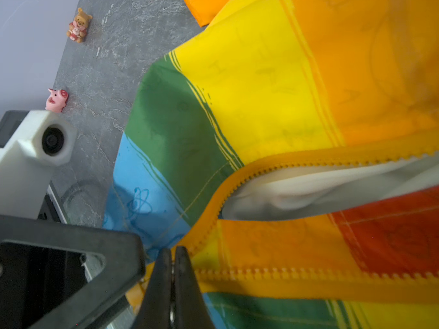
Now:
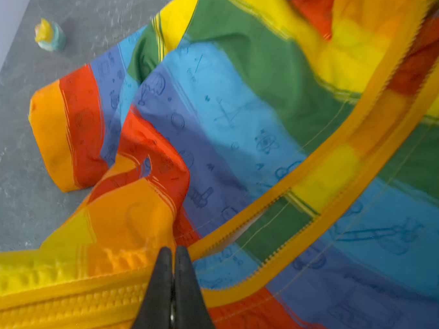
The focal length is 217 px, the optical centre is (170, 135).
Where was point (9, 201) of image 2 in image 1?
[118, 62]
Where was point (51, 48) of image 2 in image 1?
out of view
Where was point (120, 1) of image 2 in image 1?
out of view
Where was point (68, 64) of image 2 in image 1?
out of view
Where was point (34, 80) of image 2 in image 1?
out of view
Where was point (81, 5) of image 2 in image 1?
out of view
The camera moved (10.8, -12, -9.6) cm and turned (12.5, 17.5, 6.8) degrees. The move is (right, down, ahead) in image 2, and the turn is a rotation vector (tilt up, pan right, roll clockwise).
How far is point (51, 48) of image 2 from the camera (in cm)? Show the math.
In image 1: out of view, so can't triangulate
Estimated depth ~ 39.1 cm
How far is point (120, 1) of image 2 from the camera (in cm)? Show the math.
In image 1: out of view, so can't triangulate
Estimated depth ~ 36.6 cm
